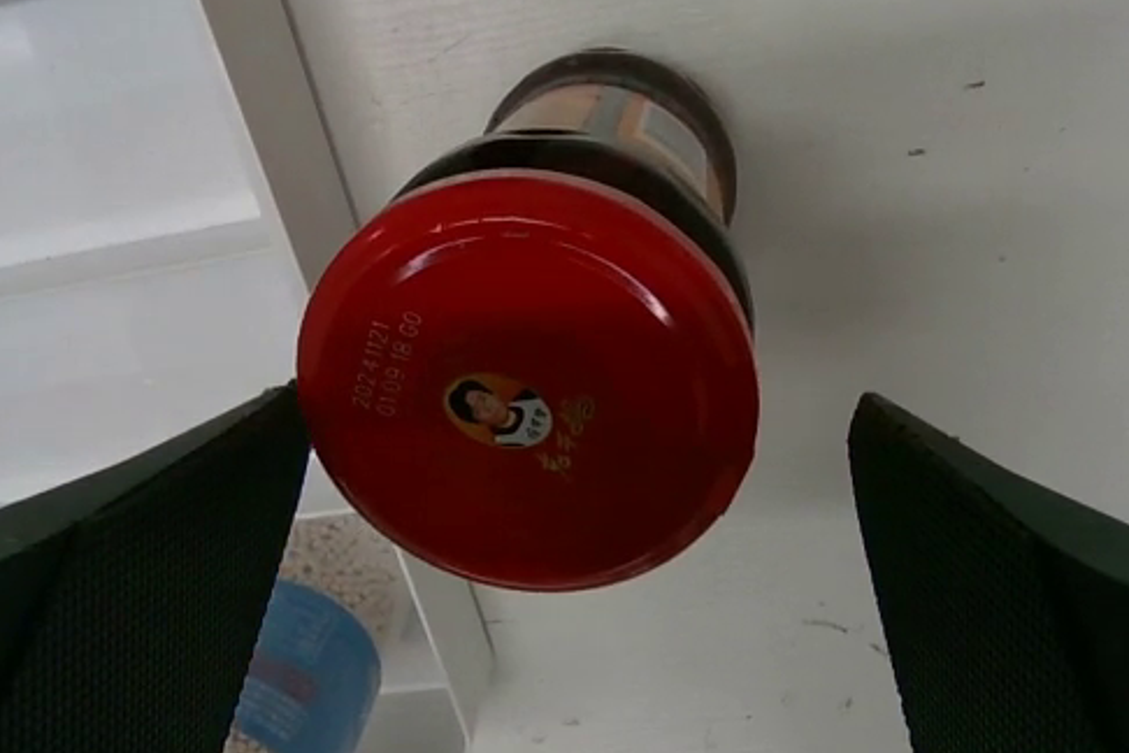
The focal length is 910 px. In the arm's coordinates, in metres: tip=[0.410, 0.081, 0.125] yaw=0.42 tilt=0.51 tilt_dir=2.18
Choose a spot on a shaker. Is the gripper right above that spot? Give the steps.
Shaker: at (291, 714)
Going straight down, the gripper lands at: (575, 412)
Offset right in the image ~ -0.079 m
Offset up in the image ~ -0.110 m
Image right, in the arm's axes = (cos(yaw), sin(yaw)) = (cos(0.42), sin(0.42)) = (0.913, 0.408)
Image up, in the arm's axes = (-sin(yaw), cos(yaw)) = (-0.408, 0.913)
Move = offset right * image right + offset up * image up = -0.079 * (0.913, 0.408) + (-0.110) * (-0.408, 0.913) = (-0.027, -0.133) m
Target = tip + move = (0.410, 0.081) + (-0.027, -0.133) = (0.383, -0.052) m
Distance to move = sqrt((-0.027)**2 + (-0.133)**2) = 0.136 m
Lined up (within 0.02 m)? 0.136 >= 0.02, so no
